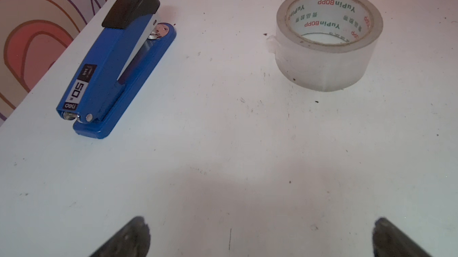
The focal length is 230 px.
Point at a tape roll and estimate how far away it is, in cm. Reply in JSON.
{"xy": [330, 24], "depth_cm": 25.4}
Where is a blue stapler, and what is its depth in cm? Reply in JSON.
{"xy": [130, 47], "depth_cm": 22.0}
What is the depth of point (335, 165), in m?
0.174
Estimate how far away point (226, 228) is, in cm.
15.2
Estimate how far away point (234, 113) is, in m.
0.208
